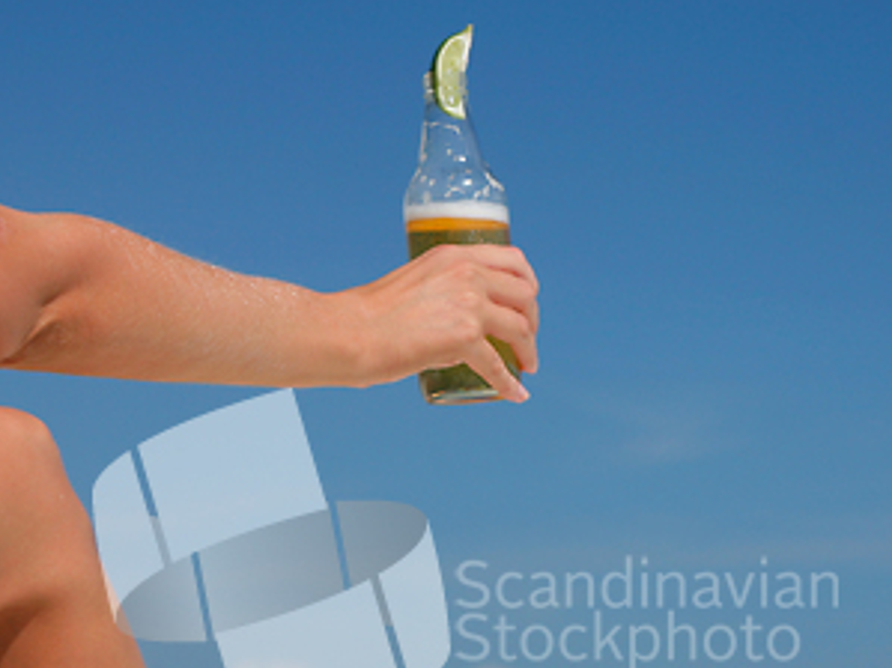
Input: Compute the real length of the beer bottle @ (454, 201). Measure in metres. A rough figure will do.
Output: 0.2
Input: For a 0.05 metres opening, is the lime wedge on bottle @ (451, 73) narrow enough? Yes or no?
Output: Yes
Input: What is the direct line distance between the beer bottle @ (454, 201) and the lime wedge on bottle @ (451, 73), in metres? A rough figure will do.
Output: 0.1
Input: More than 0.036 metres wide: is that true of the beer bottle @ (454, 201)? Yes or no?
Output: Yes
